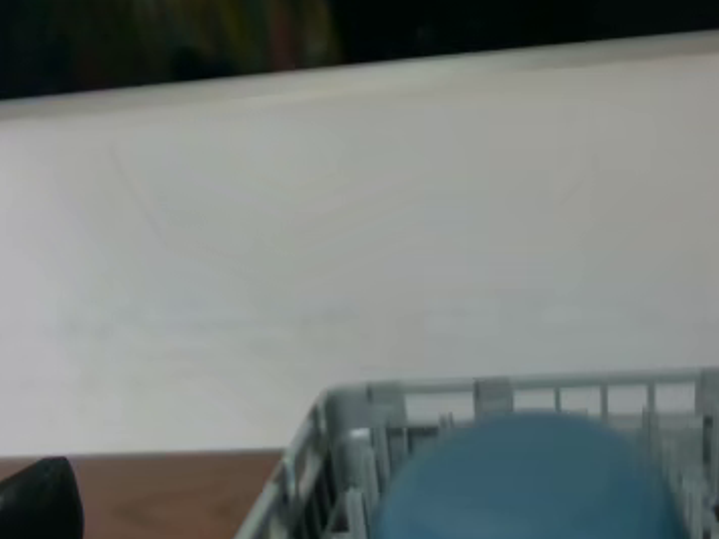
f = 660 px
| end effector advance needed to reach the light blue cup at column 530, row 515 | 20.3 centimetres |
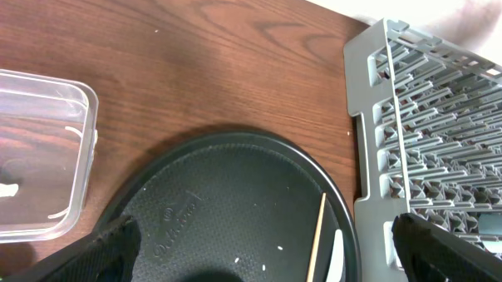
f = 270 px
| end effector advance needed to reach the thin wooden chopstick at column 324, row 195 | 26.8 centimetres |
